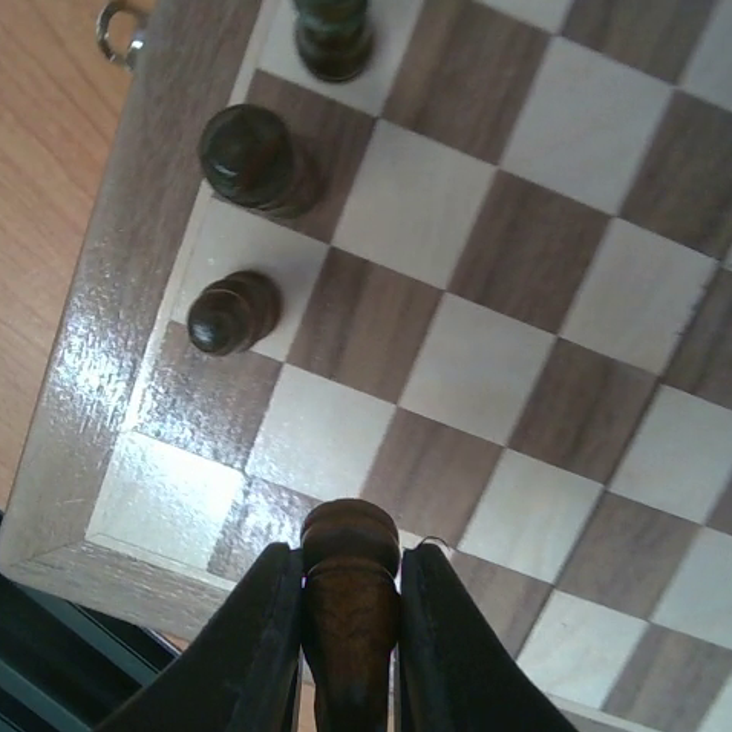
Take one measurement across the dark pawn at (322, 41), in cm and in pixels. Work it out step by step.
Actual span ≈ 1.7 cm
Opposite edges: (296, 41), (372, 41)
Apparent span = 372 - 296 = 76 px
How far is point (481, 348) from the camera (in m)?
0.146
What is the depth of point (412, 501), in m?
0.155
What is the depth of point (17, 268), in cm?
16.7
